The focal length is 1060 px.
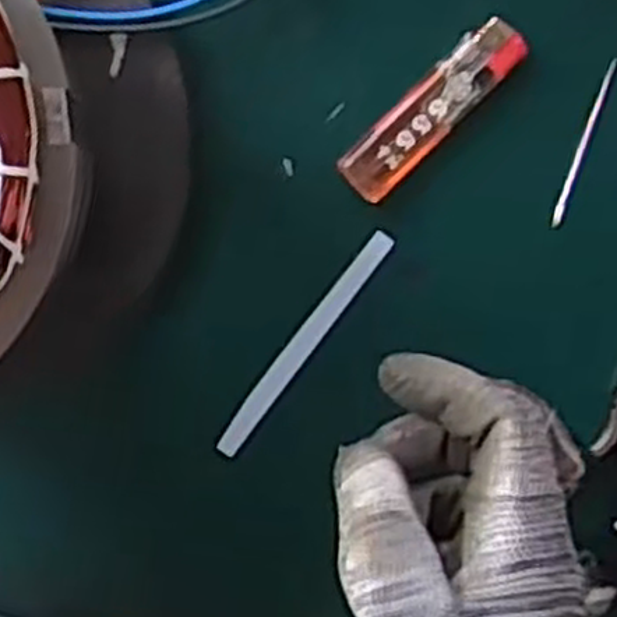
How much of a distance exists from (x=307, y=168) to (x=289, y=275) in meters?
0.044

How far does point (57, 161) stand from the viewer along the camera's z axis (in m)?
0.270

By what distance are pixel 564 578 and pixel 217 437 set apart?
0.578 feet

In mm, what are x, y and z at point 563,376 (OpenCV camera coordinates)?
(104, 28, 448)

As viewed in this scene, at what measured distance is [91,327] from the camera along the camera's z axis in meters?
0.414

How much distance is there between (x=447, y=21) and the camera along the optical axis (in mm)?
428

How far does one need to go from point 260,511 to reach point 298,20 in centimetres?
19.8

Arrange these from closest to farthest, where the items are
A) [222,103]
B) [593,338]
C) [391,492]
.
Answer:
1. [391,492]
2. [222,103]
3. [593,338]

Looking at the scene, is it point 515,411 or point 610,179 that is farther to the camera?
point 610,179

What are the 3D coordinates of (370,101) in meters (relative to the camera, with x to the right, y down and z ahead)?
(0.025, -0.083, 0.427)

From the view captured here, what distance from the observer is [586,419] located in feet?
1.489

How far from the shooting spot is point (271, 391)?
1.421 feet

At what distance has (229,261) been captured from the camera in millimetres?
424

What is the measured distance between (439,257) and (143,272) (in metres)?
0.120

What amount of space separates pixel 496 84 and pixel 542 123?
0.093 feet

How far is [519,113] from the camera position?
0.434 meters

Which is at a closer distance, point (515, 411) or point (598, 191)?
point (515, 411)

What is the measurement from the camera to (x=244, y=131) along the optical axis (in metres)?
0.414

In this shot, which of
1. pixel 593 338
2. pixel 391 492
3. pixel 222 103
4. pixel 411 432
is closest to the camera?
pixel 391 492

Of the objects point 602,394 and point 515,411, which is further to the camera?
point 602,394

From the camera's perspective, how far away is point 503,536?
0.957 ft

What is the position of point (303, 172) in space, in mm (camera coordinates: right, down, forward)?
(-2, -54, 423)

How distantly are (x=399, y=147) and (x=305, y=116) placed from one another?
0.039m
